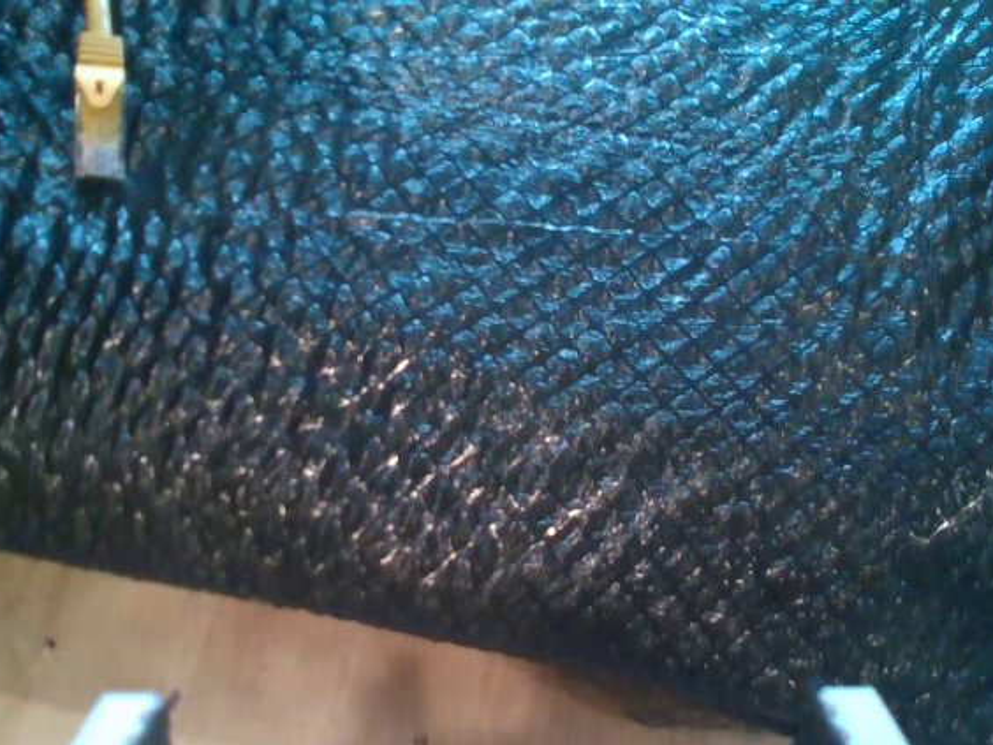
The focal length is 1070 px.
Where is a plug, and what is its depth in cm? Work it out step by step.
Position in the image: (97, 110)
Endpoints: (74, 91), (124, 91)
Apparent size = 124 - 74 = 50 px
True size ≈ 1.2 cm
Distance = focal length · true size / apparent size = 1070 · 1.2 / 50 = 25.7 cm
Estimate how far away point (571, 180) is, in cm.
28.4
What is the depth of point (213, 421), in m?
0.246
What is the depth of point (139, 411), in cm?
24.6
